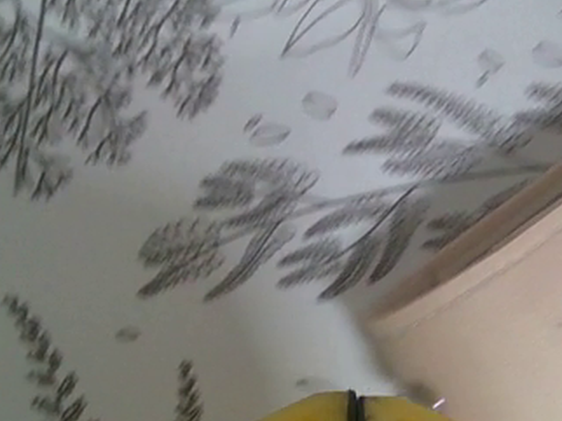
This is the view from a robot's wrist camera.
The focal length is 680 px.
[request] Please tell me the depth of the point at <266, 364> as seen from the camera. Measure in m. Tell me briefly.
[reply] In camera coordinates, the point at <266, 364> has a depth of 0.114 meters.
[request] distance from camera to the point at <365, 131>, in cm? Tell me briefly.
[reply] The point at <365, 131> lies at roughly 11.9 centimeters from the camera.
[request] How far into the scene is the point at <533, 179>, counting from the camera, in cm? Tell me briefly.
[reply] The estimated depth of the point at <533, 179> from the camera is 12.5 centimeters.
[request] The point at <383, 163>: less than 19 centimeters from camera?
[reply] yes
